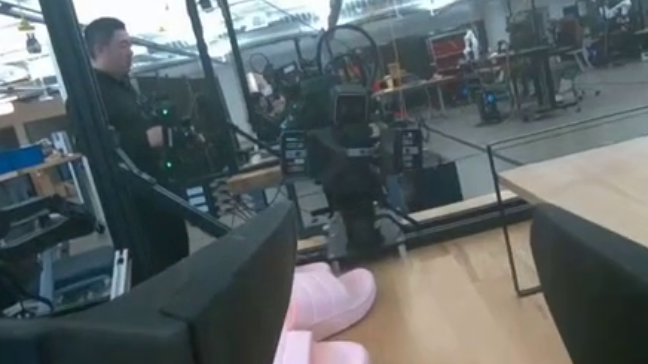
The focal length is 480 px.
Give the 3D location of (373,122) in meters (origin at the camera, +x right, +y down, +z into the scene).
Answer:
(0.067, -0.079, 0.638)

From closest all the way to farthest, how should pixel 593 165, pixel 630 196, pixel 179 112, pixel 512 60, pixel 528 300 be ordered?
pixel 630 196, pixel 593 165, pixel 528 300, pixel 179 112, pixel 512 60

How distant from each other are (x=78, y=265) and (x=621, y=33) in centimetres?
489.7

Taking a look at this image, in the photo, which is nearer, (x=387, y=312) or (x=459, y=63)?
(x=387, y=312)

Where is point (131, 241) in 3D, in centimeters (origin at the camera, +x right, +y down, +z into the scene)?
(-29.4, 9.0, 77.9)

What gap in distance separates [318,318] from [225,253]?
501mm

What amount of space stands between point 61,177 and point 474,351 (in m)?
4.237

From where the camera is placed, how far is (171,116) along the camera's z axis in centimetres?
223.6

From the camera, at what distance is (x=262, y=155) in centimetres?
216.2

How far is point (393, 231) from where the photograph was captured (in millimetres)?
782

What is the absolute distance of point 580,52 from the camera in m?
4.515

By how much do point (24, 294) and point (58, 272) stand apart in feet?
7.009

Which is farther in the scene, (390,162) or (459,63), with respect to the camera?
(459,63)

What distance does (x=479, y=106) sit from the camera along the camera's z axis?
15.715 feet

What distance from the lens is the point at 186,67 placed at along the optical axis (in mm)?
4406

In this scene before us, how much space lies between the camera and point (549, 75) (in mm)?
4625

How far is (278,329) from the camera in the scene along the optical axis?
100 millimetres

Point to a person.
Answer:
(133, 141)
